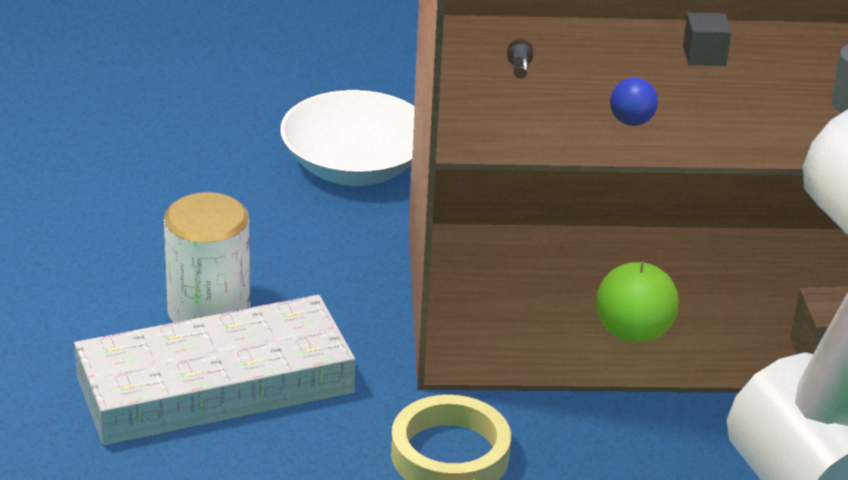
1. Can you tell how far the bowl at column 351, row 136 is from the camera?
[A] 16.9 ft
[B] 10.7 ft
[C] 26.7 ft
[D] 6.8 ft
[D]
2. Check whether the distance from the camera to the box at column 213, row 369 is below 8 ft.
[A] Yes
[B] No
[A]
3. What's the distance from my viewpoint to the point at column 450, row 166?
[A] 15.5 ft
[B] 7.6 ft
[C] 5.3 ft
[D] 10.9 ft
[C]
4. Can you tell how far the can at column 206, row 256 is from the camera?
[A] 3.8 ft
[B] 5.8 ft
[B]
5. How far does the camera sit from the cube at column 707, row 39?
[A] 3.1 ft
[B] 0.9 ft
[C] 5.8 ft
[D] 1.6 ft
[C]
6. Depth to the point at column 94, row 231, please.
[A] 13.4 ft
[B] 28.2 ft
[C] 3.0 ft
[D] 6.3 ft
[D]
